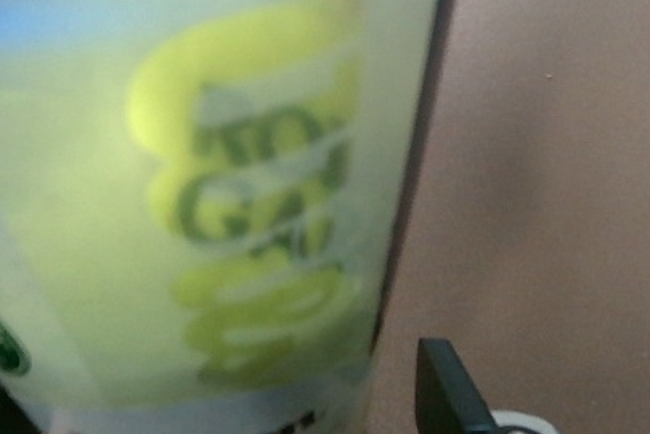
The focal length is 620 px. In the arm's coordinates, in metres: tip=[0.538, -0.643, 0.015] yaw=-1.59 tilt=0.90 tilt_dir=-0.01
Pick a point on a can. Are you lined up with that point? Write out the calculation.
Can: pixel (156, 119)
Going straight down, the gripper lands at: (235, 377)
Offset right in the image ≈ -0.001 m
Offset up in the image ≈ -0.022 m, after correcting for the viewing angle (in raw pixels, the point is above the landing spot)
Image right, in the arm's axes = (cos(yaw), sin(yaw)) = (cos(-1.59), sin(-1.59)) = (-0.019, -1.000)
Image up, in the arm's axes = (-sin(yaw), cos(yaw)) = (1.000, -0.019)
Move = offset right × image right + offset up × image up = -0.001 × (-0.019, -1.000) + (-0.022) × (1.000, -0.019) = (-0.022, 0.001) m
Goal = tip + move = (0.538, -0.643) + (-0.022, 0.001) = (0.516, -0.642) m
Distance to move = √((-0.022)² + 0.001²) = 0.022 m
Lined up (within 0.02 m)? 0.022 ≥ 0.02, so no
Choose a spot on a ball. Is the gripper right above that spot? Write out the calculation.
Ball: pixel (103, 150)
Going straight down, the gripper lands at: (235, 377)
Offset right in the image ≈ -0.007 m
Offset up in the image ≈ -0.025 m, after correcting for the viewing angle (in raw pixels, the point is above the landing spot)
Image right, in the arm's axes = (cos(yaw), sin(yaw)) = (cos(-1.59), sin(-1.59)) = (-0.019, -1.000)
Image up, in the arm's axes = (-sin(yaw), cos(yaw)) = (1.000, -0.019)
Move = offset right × image right + offset up × image up = -0.007 × (-0.019, -1.000) + (-0.025) × (1.000, -0.019) = (-0.025, 0.007) m
Goal = tip + move = (0.538, -0.643) + (-0.025, 0.007) = (0.513, -0.636) m
Distance to move = √((-0.025)² + 0.007²) = 0.026 m
Lined up (within 0.02 m)? 0.026 ≥ 0.02, so no
